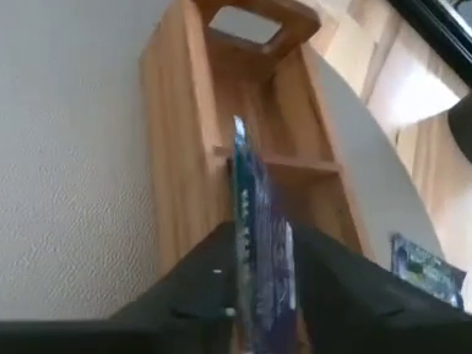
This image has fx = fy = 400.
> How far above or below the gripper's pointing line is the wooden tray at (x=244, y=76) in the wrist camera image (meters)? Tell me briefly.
0.027 m up in the wrist view.
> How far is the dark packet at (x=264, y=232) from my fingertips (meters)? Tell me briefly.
0.003 m in a straight line.
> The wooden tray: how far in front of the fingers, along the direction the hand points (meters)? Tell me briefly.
Approximately 0.135 m.
